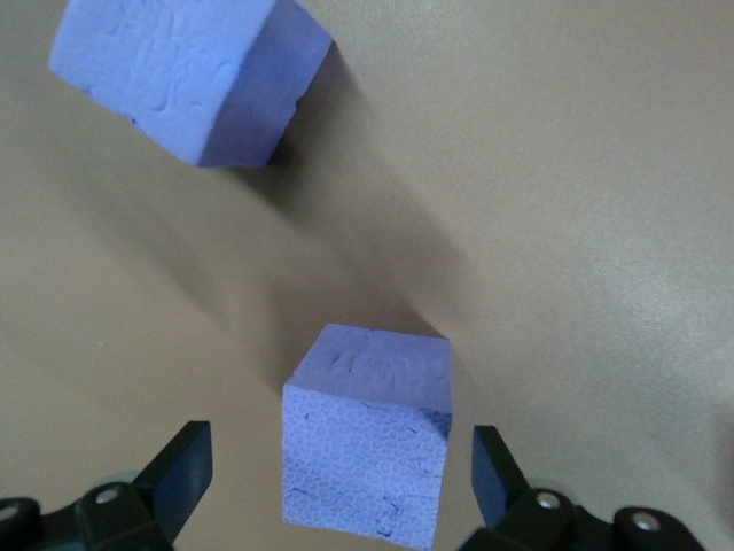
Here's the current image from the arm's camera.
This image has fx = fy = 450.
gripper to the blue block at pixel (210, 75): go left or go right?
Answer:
left
